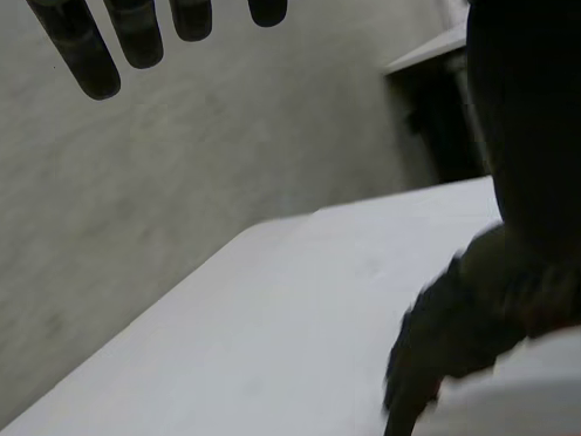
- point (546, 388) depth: 313 mm.
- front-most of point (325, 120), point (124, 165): Point (124, 165).
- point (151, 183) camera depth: 801 mm.
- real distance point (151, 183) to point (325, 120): 643 mm.
